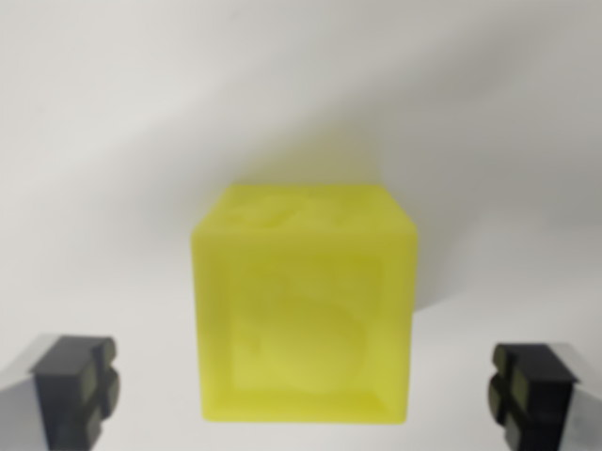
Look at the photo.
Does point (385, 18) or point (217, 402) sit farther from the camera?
Point (385, 18)

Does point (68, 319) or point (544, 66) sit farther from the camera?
Point (68, 319)

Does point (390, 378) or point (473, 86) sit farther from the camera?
Point (473, 86)

